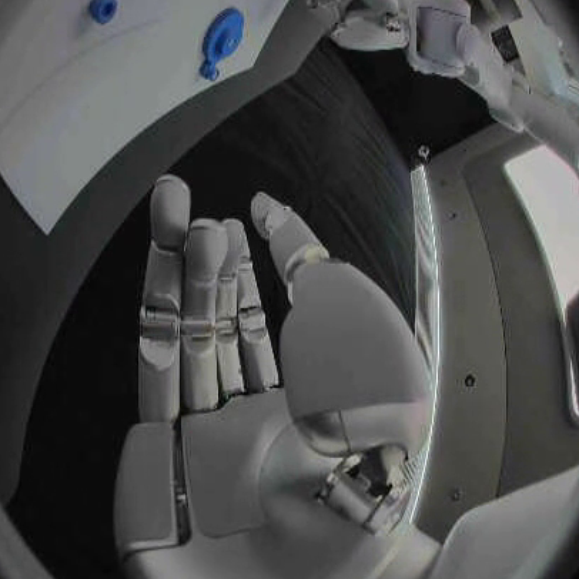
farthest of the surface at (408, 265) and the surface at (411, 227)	surface at (411, 227)
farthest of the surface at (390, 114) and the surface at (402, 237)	surface at (390, 114)
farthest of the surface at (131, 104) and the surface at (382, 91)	surface at (382, 91)
